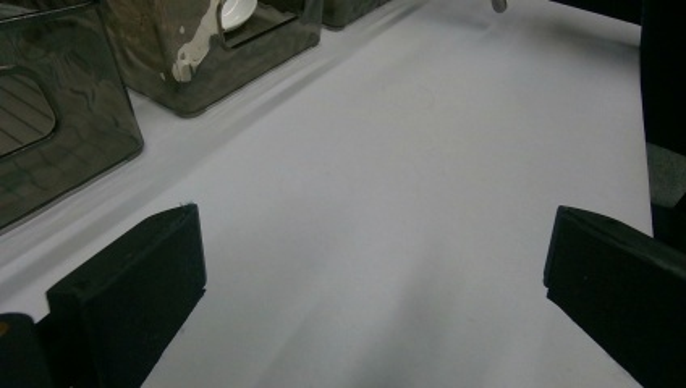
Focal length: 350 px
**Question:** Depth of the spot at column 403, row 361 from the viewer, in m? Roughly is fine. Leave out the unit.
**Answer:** 0.14

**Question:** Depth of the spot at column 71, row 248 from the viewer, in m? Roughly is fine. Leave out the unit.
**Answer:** 0.15

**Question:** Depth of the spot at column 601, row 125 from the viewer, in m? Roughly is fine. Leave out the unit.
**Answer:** 0.27

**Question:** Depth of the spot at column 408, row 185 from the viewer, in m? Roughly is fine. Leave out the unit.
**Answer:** 0.20

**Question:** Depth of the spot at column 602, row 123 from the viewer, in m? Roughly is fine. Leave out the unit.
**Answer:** 0.27

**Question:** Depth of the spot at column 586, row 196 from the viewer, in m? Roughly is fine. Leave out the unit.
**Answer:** 0.22

